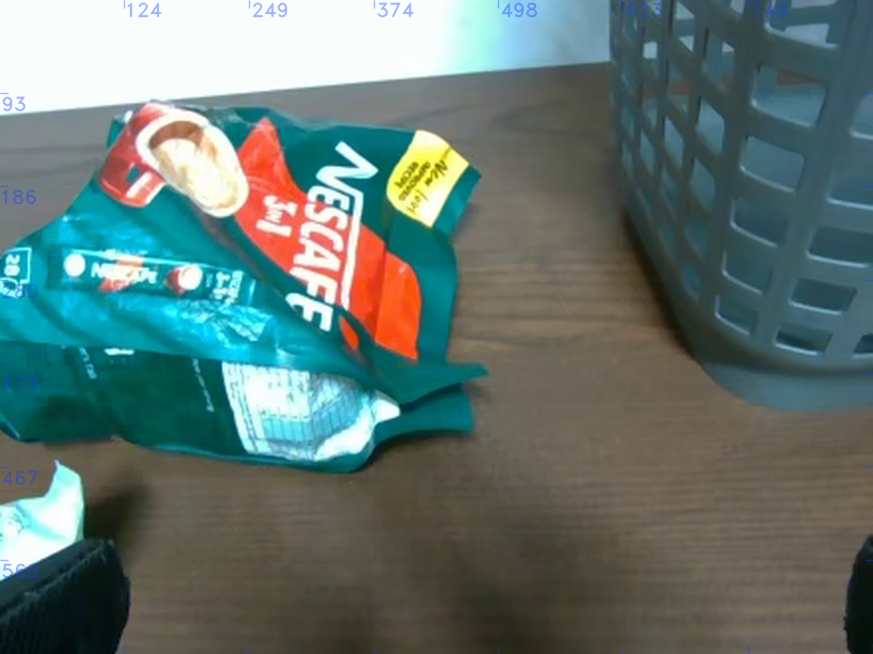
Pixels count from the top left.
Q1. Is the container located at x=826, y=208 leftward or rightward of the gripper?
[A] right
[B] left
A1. A

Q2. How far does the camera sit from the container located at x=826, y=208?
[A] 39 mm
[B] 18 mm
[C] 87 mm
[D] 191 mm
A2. D

